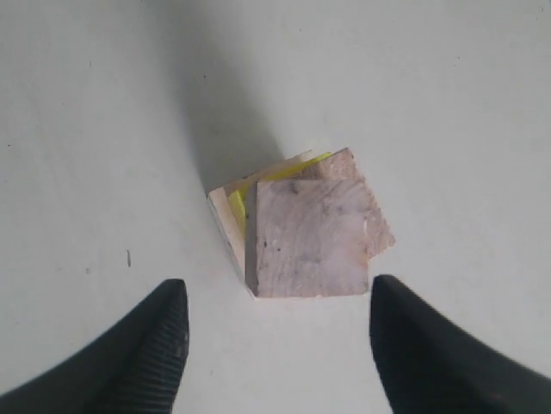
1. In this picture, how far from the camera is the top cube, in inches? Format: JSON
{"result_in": 5.7}
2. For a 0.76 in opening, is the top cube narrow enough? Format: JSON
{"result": false}
